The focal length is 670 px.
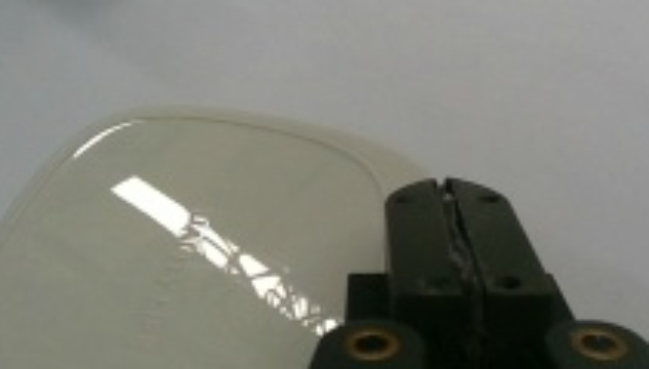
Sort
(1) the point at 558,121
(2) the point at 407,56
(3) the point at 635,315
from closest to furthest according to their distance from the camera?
(3) the point at 635,315
(1) the point at 558,121
(2) the point at 407,56

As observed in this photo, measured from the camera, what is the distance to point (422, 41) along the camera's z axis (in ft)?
1.04

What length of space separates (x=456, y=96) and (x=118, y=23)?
0.18 meters

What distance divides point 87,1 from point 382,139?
0.605ft

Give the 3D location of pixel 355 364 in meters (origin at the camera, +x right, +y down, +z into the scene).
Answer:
(0.003, 0.019, 0.069)

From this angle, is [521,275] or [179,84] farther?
[179,84]

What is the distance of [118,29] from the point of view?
0.35 metres

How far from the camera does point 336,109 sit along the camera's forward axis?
29.8 cm

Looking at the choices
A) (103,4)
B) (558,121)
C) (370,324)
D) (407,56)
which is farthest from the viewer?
(103,4)

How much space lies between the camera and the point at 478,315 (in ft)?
0.26

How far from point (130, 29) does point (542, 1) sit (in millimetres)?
206

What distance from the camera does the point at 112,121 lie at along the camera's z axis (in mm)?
305

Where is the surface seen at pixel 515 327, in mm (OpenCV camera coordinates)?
(23, 17, 78)

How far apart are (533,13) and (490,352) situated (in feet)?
0.90

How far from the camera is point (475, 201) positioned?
115mm

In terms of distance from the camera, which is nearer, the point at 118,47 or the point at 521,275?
the point at 521,275

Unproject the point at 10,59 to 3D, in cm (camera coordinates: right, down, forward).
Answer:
(-15.2, -6.1, 34.2)

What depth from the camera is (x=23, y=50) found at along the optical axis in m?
0.34

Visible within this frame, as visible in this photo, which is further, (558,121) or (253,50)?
(253,50)

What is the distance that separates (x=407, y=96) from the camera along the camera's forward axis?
0.30m

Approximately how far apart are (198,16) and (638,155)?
0.22 m

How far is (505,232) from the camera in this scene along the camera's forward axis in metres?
0.10

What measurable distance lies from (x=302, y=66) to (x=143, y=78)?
0.08m
